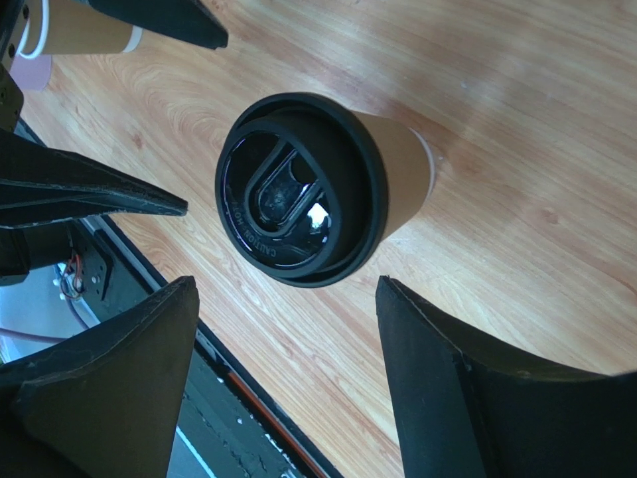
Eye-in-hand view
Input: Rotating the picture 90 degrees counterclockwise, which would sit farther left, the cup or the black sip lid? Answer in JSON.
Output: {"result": "the cup"}
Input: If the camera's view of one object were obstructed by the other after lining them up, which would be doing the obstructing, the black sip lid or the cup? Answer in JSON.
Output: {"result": "the black sip lid"}
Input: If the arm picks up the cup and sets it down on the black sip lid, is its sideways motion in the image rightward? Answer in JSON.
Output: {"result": "yes"}
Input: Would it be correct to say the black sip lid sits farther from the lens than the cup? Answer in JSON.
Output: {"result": "no"}
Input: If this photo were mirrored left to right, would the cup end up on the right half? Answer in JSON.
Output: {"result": "yes"}
